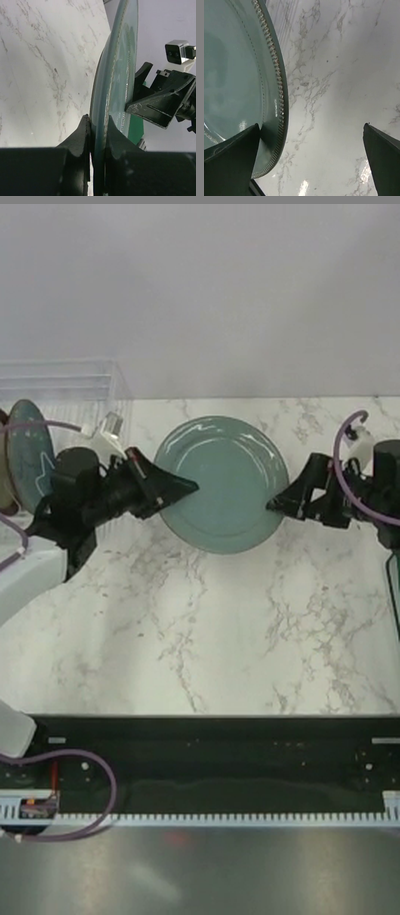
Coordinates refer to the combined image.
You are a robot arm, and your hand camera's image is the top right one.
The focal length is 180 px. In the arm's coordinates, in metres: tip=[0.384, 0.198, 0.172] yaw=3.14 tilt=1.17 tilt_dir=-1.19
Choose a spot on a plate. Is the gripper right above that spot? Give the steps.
Plate: pixel (221, 61)
Spot straight below the gripper: (311, 129)
Gap right in the image ≈ -0.064 m
Gap up in the image ≈ 0.062 m
Image right, in the arm's axes = (cos(yaw), sin(yaw)) = (cos(3.14), sin(3.14)) = (-1.000, 0.002)
Image up, in the arm's axes = (-sin(yaw), cos(yaw)) = (-0.002, -1.000)
Move = gap right * image right + gap up * image up = -0.064 * (-1.000, 0.002) + 0.062 * (-0.002, -1.000) = (0.064, -0.062) m
Goal = tip + move = (0.384, 0.198) + (0.064, -0.062) = (0.448, 0.136) m
Distance to move = sqrt(0.064^2 + (-0.062)^2) = 0.089 m
Lined up (within 0.02 m)? 0.089 >= 0.02, so no
